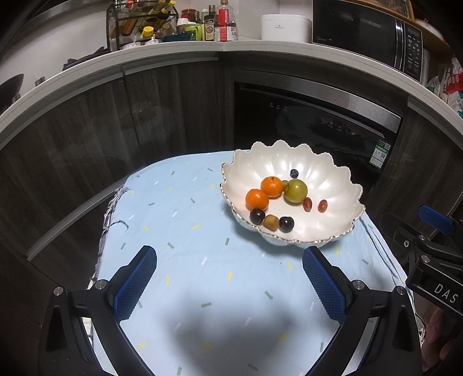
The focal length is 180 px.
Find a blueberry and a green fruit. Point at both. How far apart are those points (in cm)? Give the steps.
Blueberry: at (256, 216), depth ≈ 29.2 cm
Green fruit: at (295, 191), depth ≈ 31.9 cm
Offset in the image plane ≈ 9.0 cm
Depth offset = 31.9 − 29.2 = 2.7 cm
Distance = √(offset in the image plane² + depth offset²) = √(9.0² + 2.7²) = 9.4 cm
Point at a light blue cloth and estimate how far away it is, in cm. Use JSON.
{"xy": [229, 303], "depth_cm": 21.8}
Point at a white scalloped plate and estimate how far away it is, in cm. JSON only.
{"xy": [328, 182], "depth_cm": 35.7}
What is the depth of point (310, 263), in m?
0.094
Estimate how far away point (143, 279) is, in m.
0.085
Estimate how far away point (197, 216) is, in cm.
33.3
